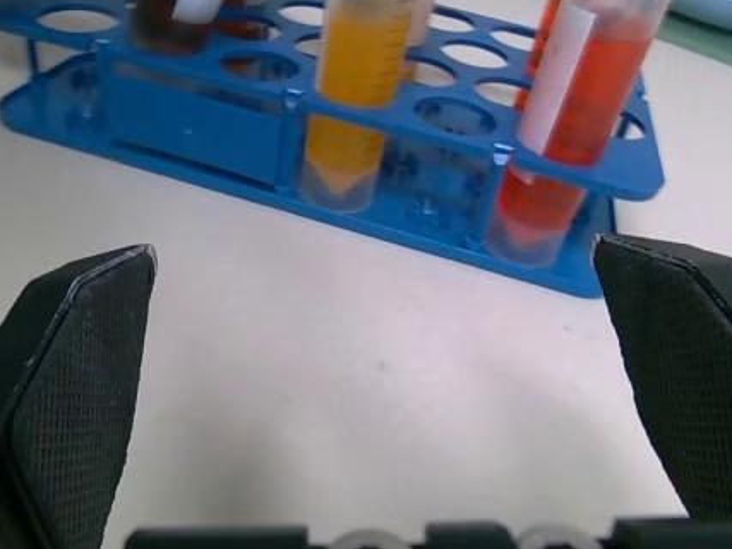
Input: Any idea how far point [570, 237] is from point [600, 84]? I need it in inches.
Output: Approx. 2.7 in.
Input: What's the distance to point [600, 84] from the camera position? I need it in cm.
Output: Approx. 20.4 cm.
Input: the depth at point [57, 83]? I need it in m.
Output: Approx. 0.268 m.
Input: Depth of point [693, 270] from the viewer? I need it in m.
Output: Approx. 0.082 m.
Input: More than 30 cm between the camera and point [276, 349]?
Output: Nope.
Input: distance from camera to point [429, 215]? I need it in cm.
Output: Approx. 24.8 cm.
